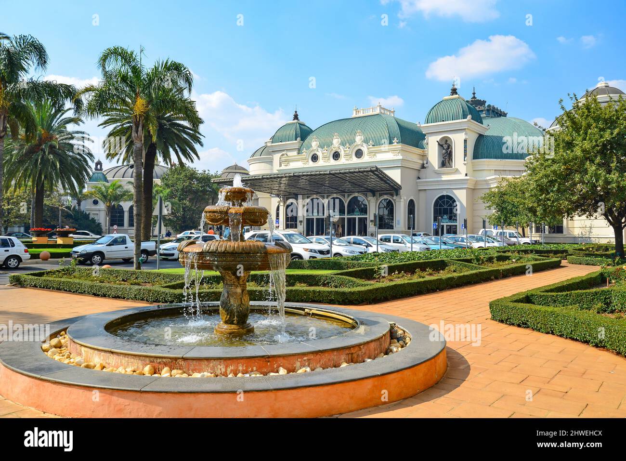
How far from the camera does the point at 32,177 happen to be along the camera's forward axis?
3041cm

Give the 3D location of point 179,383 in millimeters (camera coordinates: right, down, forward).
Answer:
(-1258, 1442, 4320)

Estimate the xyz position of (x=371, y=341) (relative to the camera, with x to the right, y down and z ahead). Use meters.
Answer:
(0.76, 1.42, 5.89)

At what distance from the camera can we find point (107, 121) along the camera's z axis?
23.3 meters

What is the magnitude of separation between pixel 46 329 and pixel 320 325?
13.8 ft

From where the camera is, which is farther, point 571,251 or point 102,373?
point 571,251

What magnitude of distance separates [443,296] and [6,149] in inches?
1249

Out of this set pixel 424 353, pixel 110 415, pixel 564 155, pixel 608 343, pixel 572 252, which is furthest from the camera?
pixel 572 252

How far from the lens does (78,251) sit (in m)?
21.9

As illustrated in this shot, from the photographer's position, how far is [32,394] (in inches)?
181

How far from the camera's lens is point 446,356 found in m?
6.30

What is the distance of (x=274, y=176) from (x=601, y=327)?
39644 mm

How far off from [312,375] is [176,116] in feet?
79.9

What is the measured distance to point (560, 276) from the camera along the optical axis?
1770 cm

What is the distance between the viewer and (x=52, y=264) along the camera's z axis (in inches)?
910

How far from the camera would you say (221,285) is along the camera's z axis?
1254cm

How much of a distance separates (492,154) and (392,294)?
42393 millimetres

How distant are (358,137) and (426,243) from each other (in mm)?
24414

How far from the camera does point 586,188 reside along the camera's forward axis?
21688 millimetres

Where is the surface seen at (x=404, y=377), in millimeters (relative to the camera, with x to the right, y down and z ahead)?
(1004, 1608, 5023)

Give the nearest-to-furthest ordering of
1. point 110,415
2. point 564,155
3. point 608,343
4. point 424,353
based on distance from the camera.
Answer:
point 110,415
point 424,353
point 608,343
point 564,155

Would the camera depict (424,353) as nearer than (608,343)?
Yes

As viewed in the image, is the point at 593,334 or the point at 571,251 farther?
the point at 571,251
